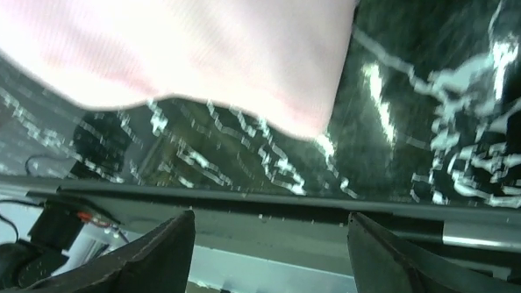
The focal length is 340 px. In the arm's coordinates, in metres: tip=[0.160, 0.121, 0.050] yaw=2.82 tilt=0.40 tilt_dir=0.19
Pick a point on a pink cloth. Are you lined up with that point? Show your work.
Pink cloth: at (248, 36)
Spot straight below the gripper: (301, 137)
Offset right in the picture ≈ -0.023 m
Offset up in the picture ≈ 0.056 m
Picture right, in the arm's axes = (cos(yaw), sin(yaw)) = (cos(2.82), sin(2.82)) = (-0.949, 0.316)
Picture up, in the arm's axes = (-sin(yaw), cos(yaw)) = (-0.316, -0.949)
Move = offset right · picture right + offset up · picture up = -0.023 · (-0.949, 0.316) + 0.056 · (-0.316, -0.949) = (0.004, -0.060) m
Goal = tip + move = (0.160, 0.121) + (0.004, -0.060) = (0.164, 0.061) m
Distance to move = √(0.004² + (-0.060)²) = 0.060 m
Lined up (within 0.02 m)? 0.060 ≥ 0.02, so no
